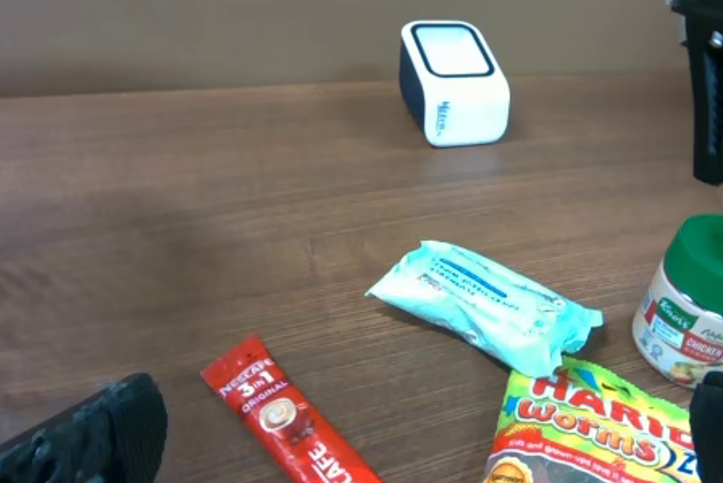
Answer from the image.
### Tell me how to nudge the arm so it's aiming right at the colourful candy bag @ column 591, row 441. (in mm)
right: 74 millimeters / down: 130 millimeters

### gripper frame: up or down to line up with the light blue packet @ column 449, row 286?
down

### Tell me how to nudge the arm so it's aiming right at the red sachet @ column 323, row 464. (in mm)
left: 50 millimeters / down: 137 millimeters

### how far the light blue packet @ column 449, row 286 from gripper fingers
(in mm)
228 millimeters

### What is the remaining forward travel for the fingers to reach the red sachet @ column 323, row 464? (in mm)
95 millimeters

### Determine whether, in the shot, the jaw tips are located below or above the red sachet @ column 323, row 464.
above

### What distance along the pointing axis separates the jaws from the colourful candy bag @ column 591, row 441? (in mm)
102 millimeters

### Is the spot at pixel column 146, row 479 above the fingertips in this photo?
no

